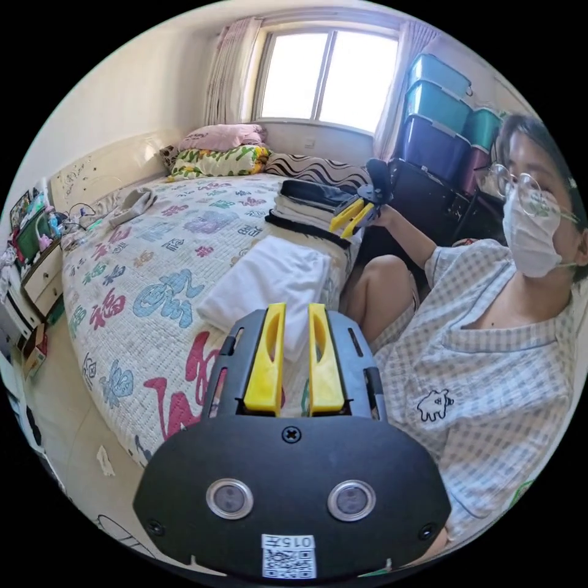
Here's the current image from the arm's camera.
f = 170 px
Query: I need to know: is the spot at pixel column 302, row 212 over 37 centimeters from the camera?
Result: Yes
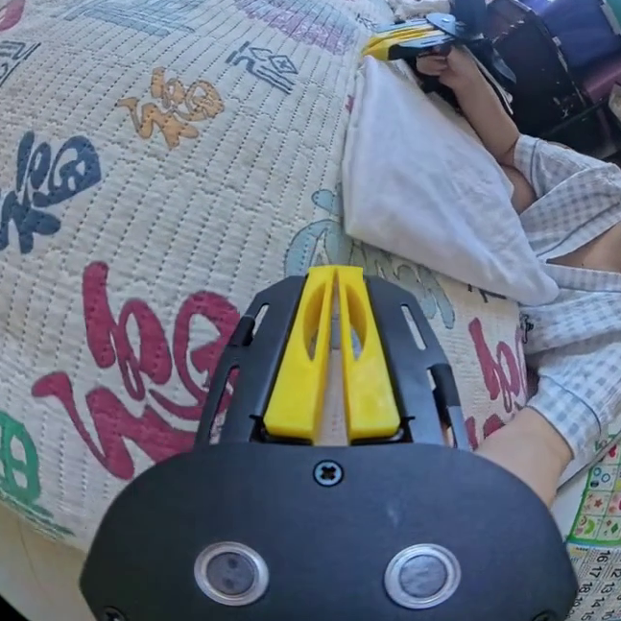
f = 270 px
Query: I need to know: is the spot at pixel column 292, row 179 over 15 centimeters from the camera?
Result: Yes
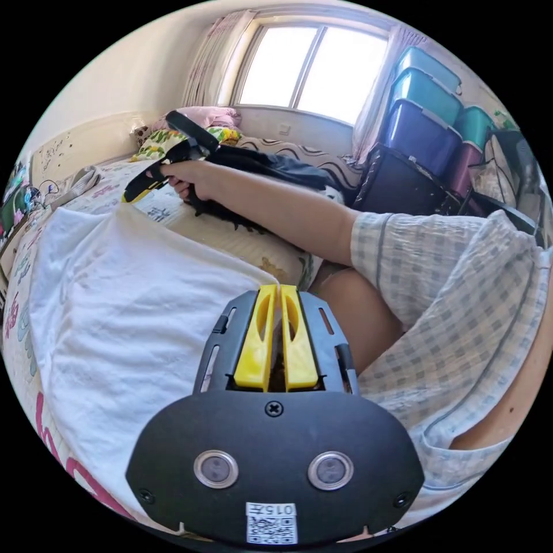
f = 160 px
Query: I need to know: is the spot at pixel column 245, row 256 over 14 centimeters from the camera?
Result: Yes
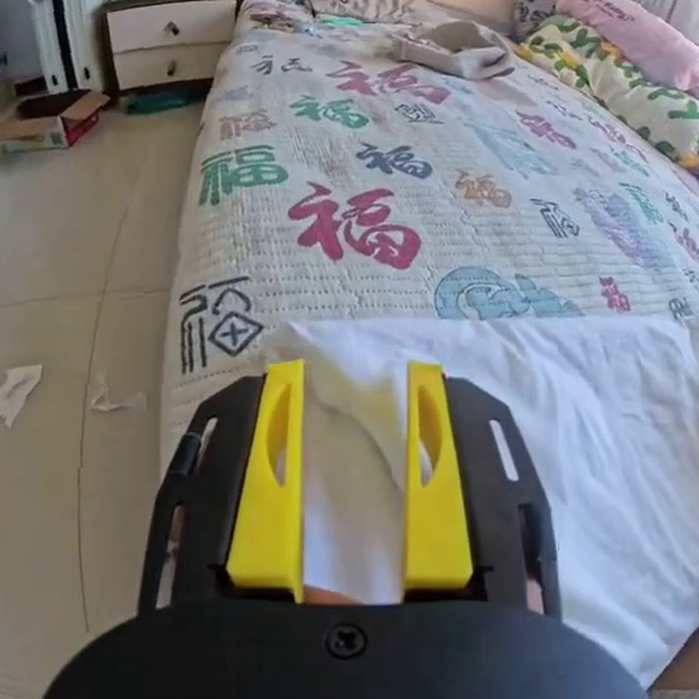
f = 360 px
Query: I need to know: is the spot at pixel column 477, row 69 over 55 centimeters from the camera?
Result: Yes
